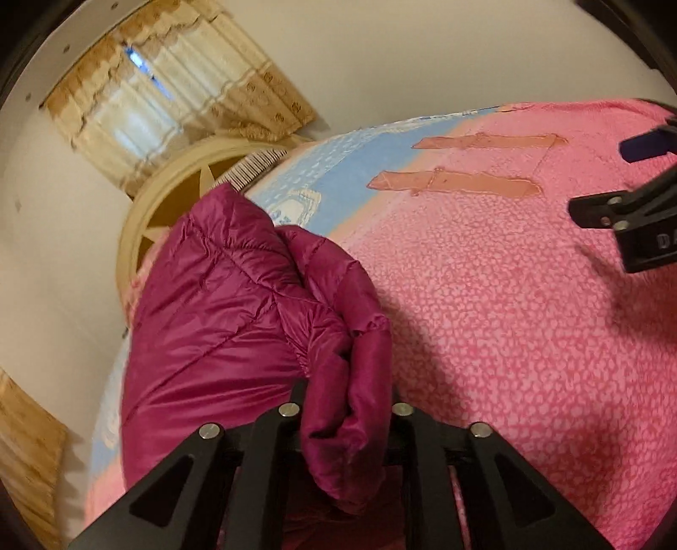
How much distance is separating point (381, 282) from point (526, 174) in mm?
198

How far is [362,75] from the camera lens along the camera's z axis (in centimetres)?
137.6

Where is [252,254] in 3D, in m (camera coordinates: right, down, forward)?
(-0.064, -0.026, 0.178)

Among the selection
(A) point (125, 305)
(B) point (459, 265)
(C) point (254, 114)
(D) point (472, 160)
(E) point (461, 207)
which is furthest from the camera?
(C) point (254, 114)

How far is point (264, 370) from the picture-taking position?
0.13 metres

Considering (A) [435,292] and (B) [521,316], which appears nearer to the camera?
(B) [521,316]

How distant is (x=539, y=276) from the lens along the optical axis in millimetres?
139

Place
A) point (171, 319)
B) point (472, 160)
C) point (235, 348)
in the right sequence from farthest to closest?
point (472, 160)
point (171, 319)
point (235, 348)

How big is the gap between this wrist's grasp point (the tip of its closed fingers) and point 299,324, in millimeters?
29

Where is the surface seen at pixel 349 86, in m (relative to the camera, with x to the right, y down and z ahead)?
(0.060, -1.602, 1.579)

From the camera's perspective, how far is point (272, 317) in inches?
5.86

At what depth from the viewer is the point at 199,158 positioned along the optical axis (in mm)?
1398

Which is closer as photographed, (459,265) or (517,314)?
(517,314)

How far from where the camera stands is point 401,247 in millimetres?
246

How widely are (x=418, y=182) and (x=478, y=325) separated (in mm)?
236

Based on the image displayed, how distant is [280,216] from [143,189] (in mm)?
1527

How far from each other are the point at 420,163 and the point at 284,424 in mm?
396

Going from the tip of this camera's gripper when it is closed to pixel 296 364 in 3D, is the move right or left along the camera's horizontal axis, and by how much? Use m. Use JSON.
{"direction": "left", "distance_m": 0.023}

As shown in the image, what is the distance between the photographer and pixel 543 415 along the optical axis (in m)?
0.09

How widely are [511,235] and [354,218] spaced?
219 mm

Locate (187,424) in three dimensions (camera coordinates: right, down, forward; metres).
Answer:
(-0.082, 0.071, 0.108)

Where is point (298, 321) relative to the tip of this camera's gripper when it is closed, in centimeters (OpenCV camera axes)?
(-2.3, -1.9, 0.8)

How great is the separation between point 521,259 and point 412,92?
1.65 metres

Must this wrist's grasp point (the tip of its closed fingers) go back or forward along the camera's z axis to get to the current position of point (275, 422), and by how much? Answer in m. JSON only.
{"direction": "back", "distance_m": 0.059}

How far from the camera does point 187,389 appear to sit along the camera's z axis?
0.396 ft

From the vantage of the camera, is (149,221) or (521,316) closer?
(521,316)

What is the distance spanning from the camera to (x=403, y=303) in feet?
0.64
